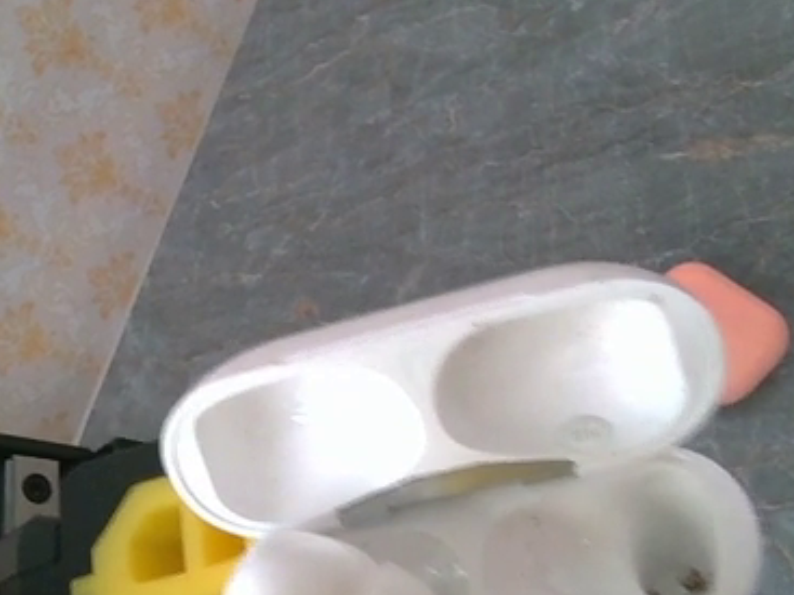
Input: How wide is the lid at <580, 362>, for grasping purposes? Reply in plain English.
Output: To fit around the lid at <580, 362>, the fingers should spread 18mm.
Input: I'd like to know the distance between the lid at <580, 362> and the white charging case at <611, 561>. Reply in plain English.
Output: The actual distance between the lid at <580, 362> and the white charging case at <611, 561> is close to 26mm.
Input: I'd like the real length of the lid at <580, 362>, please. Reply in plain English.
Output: From one end to the other, the lid at <580, 362> is roughly 60mm.
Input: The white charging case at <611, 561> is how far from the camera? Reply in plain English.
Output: The z-distance from the camera to the white charging case at <611, 561> is 101mm.
